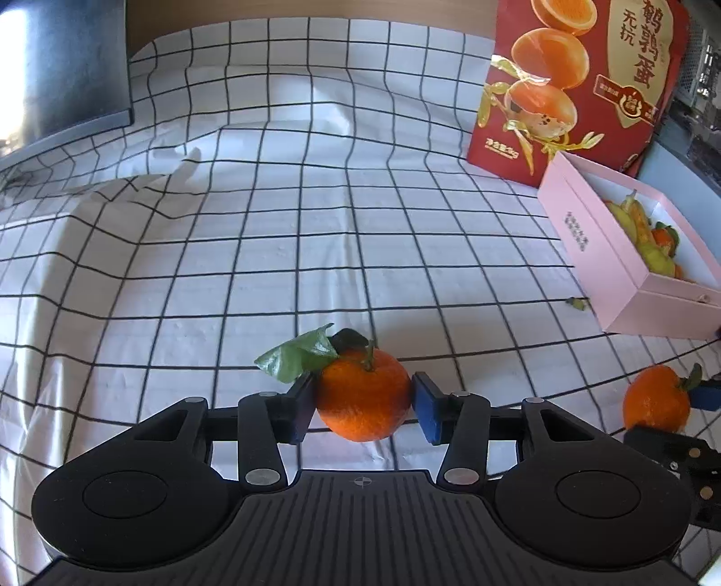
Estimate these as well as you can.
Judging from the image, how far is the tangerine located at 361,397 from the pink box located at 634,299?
21.5 cm
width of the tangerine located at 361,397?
3.9 cm
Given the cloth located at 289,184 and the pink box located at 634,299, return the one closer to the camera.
the pink box
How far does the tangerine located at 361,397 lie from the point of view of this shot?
12.3 cm
